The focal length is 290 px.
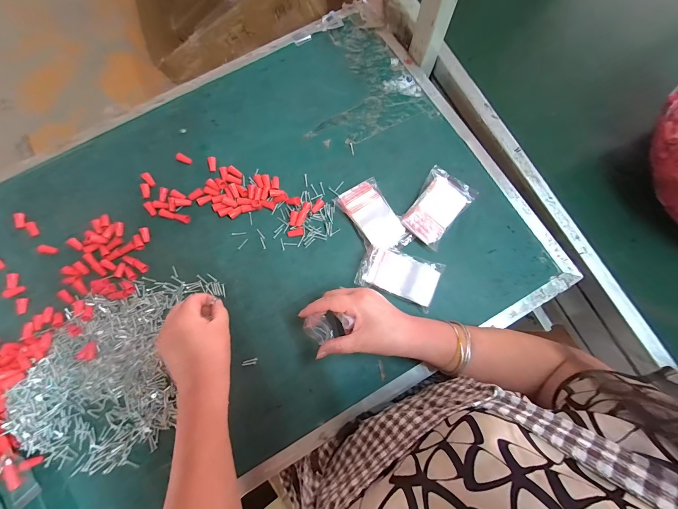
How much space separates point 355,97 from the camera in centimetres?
48.9

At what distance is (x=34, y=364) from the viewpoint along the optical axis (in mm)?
393

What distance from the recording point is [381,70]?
503mm

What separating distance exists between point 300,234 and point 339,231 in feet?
0.187

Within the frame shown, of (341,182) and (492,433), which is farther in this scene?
(341,182)

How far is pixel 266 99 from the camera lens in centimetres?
49.1

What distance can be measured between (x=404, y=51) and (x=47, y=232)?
0.650 m

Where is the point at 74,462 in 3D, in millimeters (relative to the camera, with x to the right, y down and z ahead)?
(-347, 273, 382)

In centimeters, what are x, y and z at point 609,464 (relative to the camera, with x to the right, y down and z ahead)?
(16.9, 13.1, 18.2)

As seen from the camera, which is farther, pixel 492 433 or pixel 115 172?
pixel 115 172

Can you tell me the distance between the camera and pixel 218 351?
33.2 cm

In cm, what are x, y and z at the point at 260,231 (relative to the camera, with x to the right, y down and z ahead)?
(-11.9, -3.4, 43.8)

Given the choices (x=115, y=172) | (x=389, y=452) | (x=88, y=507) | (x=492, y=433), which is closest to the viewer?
(x=492, y=433)

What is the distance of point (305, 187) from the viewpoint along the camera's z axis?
0.456m

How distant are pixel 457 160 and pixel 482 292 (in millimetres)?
206

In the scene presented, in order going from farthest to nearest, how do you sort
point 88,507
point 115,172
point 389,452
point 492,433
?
point 115,172
point 88,507
point 389,452
point 492,433

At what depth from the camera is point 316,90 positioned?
1.602 feet

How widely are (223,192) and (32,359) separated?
0.339 m

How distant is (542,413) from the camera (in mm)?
228

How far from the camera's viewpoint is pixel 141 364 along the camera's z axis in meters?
0.397

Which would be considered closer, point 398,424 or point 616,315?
point 398,424

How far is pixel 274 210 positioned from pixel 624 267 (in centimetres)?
52.9

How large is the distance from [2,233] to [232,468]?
49.7cm
